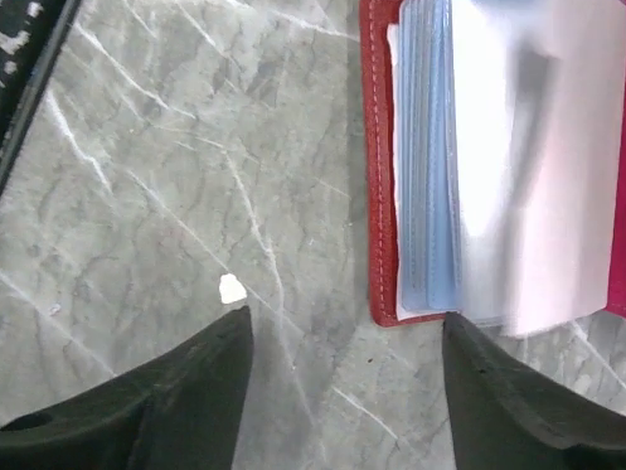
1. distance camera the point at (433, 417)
0.194 m
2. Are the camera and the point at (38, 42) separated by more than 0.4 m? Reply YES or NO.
NO
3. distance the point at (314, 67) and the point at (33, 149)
0.087 m
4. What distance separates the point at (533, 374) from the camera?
0.094 m
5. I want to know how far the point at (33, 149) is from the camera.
0.170 m
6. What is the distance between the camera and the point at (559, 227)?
0.151 m
